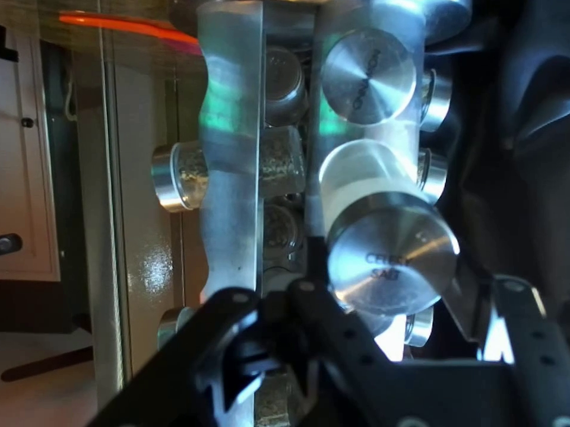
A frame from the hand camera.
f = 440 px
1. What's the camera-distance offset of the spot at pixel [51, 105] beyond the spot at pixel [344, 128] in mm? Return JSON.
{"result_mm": 2960}
